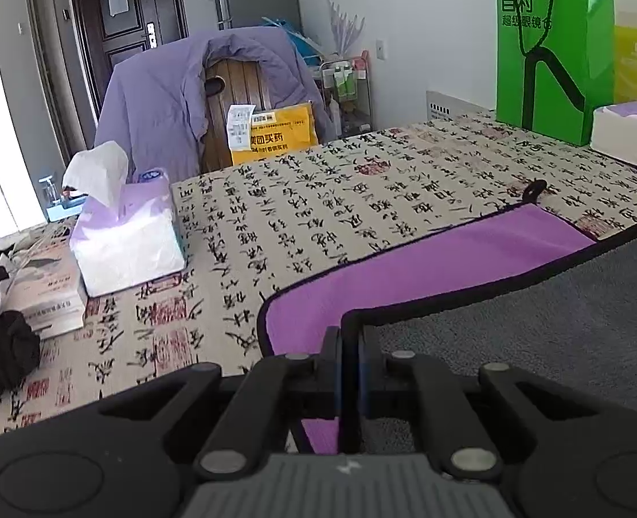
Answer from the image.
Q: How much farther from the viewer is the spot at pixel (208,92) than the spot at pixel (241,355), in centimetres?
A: ~65.3 cm
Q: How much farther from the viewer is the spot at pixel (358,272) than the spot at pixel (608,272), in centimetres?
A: ~13.7 cm
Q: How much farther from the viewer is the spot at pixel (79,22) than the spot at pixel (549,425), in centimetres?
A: ~347.2 cm
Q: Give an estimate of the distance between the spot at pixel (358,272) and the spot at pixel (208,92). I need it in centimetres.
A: ~78.0 cm
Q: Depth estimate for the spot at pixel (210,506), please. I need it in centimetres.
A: ~5.1 cm
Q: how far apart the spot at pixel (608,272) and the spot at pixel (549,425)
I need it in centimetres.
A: ~19.1 cm
